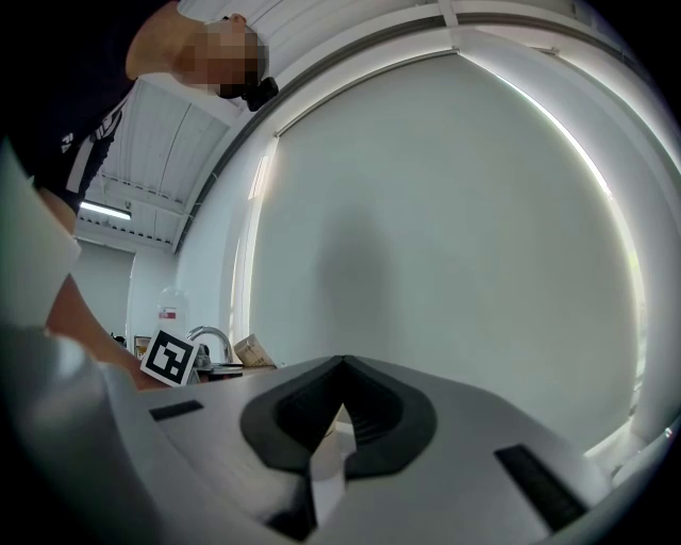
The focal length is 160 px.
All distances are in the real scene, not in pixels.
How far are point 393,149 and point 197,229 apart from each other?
222.8cm

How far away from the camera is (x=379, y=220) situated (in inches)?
19.24

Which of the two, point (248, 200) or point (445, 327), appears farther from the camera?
point (248, 200)

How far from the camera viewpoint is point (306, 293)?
56.8 cm

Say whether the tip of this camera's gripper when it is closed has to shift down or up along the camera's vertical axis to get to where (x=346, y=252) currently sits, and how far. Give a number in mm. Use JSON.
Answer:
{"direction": "up", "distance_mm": 123}

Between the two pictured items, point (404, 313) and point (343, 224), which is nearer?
point (404, 313)

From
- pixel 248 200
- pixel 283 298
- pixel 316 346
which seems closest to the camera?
pixel 316 346

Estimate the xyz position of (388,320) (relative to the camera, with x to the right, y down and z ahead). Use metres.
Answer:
(0.121, 0.126, 0.415)

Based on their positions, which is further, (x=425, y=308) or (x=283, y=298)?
(x=283, y=298)

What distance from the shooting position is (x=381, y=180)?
51.6 cm

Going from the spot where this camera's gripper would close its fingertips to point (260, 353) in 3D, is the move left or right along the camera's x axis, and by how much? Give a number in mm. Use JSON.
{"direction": "left", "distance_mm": 130}

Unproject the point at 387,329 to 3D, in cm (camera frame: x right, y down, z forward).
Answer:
(11.8, 14.9, 41.1)

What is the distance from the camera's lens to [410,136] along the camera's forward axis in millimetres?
493

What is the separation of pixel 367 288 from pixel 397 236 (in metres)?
0.176

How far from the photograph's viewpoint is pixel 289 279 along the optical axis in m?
0.628

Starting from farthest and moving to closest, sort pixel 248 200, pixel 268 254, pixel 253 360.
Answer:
1. pixel 248 200
2. pixel 268 254
3. pixel 253 360

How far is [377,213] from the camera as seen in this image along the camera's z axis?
49.8 centimetres

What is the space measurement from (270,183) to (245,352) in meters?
1.059

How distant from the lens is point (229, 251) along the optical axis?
0.699 m

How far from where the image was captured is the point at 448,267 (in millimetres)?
370

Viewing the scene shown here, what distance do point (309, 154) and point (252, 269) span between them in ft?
2.349

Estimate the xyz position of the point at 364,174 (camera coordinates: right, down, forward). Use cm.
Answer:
(7.9, -38.4, 55.8)

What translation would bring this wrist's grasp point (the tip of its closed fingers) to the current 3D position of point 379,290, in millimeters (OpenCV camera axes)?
(107, -8, 339)

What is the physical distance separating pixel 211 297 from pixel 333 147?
1.002 m

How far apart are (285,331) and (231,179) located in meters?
1.278

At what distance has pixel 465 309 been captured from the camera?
0.333 m

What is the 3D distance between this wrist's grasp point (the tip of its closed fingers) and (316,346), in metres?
0.449
